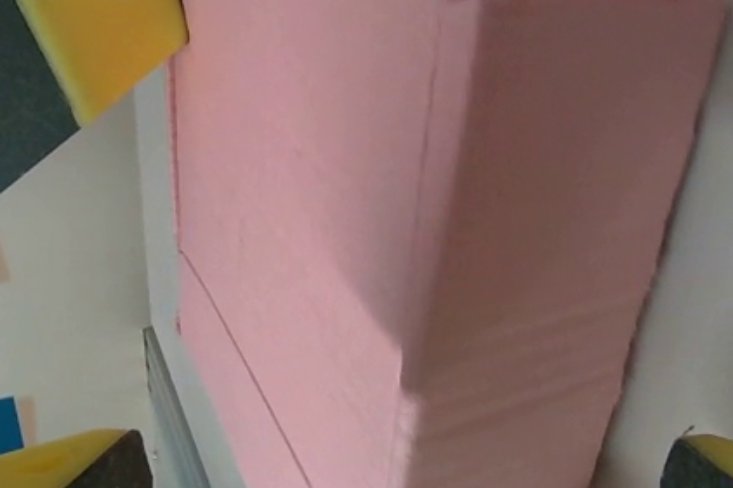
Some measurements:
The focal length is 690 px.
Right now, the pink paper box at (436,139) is 5 cm from the gripper tips.
